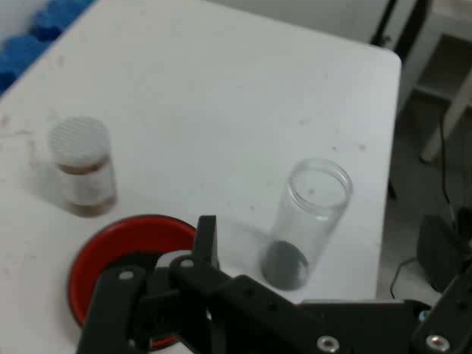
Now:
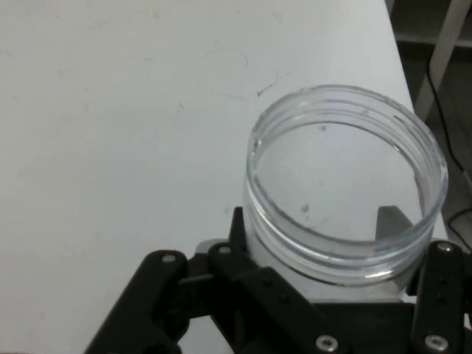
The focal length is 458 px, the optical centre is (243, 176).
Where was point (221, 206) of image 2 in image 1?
[266, 180]
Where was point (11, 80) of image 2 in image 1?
[161, 80]
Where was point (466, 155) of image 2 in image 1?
[457, 193]
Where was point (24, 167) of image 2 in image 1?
[166, 134]
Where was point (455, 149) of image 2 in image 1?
[450, 186]
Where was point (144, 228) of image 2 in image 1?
[224, 181]
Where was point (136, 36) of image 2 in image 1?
[236, 67]
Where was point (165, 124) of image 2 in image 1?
[244, 128]
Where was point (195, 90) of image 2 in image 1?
[265, 111]
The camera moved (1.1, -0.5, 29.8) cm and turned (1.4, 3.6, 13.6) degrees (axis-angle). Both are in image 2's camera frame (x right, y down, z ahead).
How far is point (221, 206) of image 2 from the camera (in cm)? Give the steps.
Same point in image 1: (266, 180)
Lens distortion: small
Corrected for the turn = (266, 180) rotated by (-1.4, -3.6, -13.6) degrees = (239, 189)
Parallax in x = 239 − 221 = 18 px
Pixels from centre = 239 − 243 = -4 px
Depth = (focal length × move right − pixels from centre × move ahead) / parallax = (458 × 1.1 − (-4) × 29.8) / 18 = (503.8 − (-119.2)) / 18 = 623 / 18 = 34.6 cm
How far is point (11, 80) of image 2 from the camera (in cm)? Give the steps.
Same point in image 1: (161, 80)
Lens distortion: small
Corrected for the turn = (161, 80) rotated by (-1.4, -3.6, -13.6) degrees = (112, 116)
Parallax in x = 112 − 11 = 101 px
Pixels from centre = 112 − 243 = -131 px
Depth = (focal length × move right − pixels from centre × move ahead) / parallax = (458 × 1.1 − (-131) × 29.8) / 101 = (503.8 − (-3903.8)) / 101 = 4407.6 / 101 = 43.6 cm
